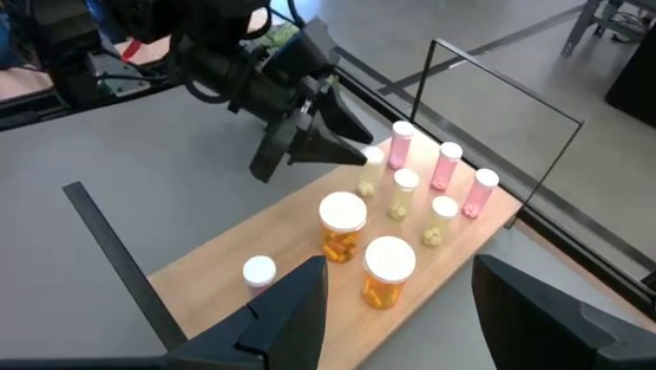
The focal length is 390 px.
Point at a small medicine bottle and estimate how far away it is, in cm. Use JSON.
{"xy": [389, 253], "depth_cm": 34.0}
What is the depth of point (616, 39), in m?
2.924
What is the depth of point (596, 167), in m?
1.968
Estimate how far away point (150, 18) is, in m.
0.335
